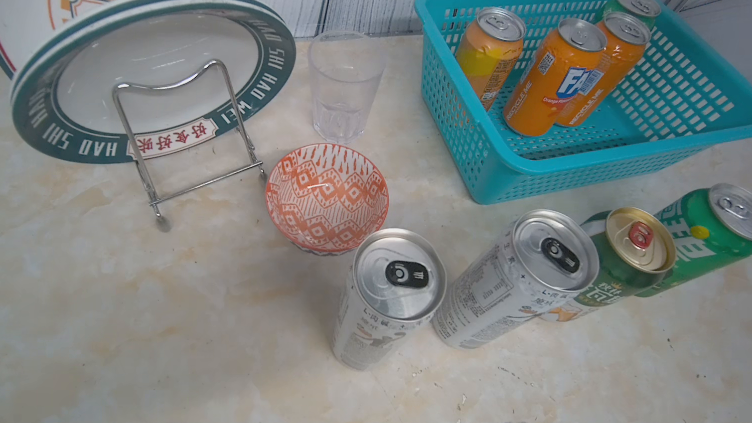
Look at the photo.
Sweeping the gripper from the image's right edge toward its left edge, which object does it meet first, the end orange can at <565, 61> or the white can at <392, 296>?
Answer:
the end orange can
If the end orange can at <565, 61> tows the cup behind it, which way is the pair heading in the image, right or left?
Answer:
right
